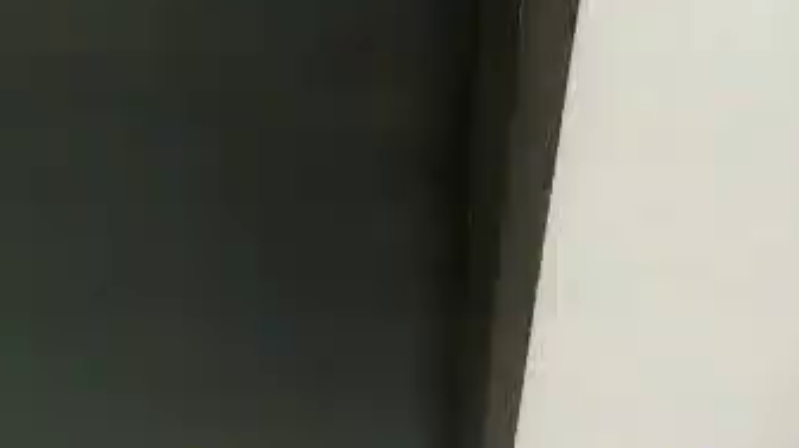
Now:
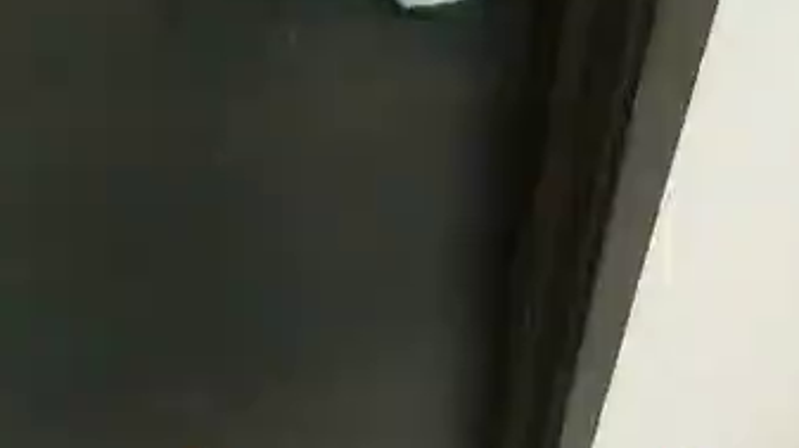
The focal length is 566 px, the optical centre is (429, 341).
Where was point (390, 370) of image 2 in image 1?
[358, 258]
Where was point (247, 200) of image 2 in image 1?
[233, 83]
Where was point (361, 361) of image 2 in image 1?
[332, 244]
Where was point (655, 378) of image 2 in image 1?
[600, 305]
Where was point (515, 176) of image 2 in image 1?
[464, 89]
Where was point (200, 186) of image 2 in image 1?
[197, 66]
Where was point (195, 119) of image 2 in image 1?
[193, 11]
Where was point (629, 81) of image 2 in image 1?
out of view
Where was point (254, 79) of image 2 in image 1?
out of view
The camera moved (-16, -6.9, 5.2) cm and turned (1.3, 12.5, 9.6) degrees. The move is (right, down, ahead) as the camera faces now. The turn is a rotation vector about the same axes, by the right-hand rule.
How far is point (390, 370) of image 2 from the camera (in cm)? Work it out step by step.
Same point in image 1: (358, 258)
Lens distortion: small
Corrected for the turn = (358, 258) rotated by (-1.3, -12.5, -9.6) degrees = (215, 291)
Parallax in x = 215 - 390 = -175 px
Pixels from centre = 215 - 429 = -214 px
Depth = (focal length * move right - pixels from centre * move ahead) / parallax = (566 * (-16) - (-214) * 5.2) / (-175) = (-9056 - (-1112.8)) / (-175) = -7943.2 / (-175) = 45.4 cm
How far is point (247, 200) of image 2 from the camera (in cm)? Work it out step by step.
Same point in image 1: (233, 83)
Lens distortion: small
Corrected for the turn = (233, 83) rotated by (-1.3, -12.5, -9.6) degrees = (38, 120)
Parallax in x = 38 - 247 = -209 px
Pixels from centre = 38 - 429 = -391 px
Depth = (focal length * move right - pixels from centre * move ahead) / parallax = (566 * (-16) - (-391) * 5.2) / (-209) = (-9056 - (-2033.2)) / (-209) = -7022.8 / (-209) = 33.6 cm
